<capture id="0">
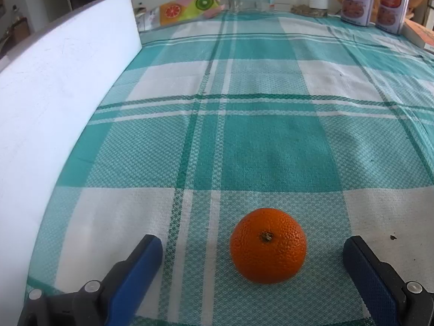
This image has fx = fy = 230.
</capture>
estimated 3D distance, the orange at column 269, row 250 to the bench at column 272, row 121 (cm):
11
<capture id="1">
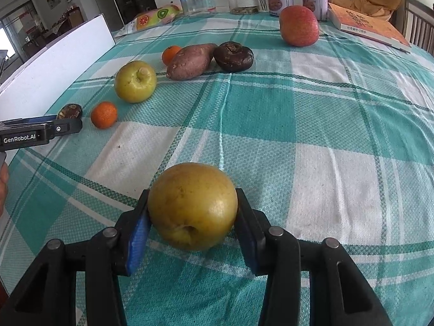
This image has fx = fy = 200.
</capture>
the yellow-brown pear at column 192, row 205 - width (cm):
4
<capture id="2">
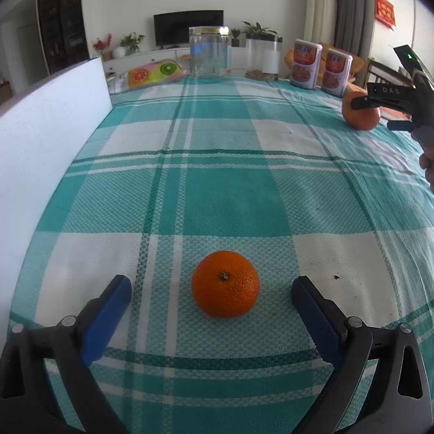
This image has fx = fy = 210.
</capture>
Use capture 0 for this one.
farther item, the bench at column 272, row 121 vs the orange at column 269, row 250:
bench
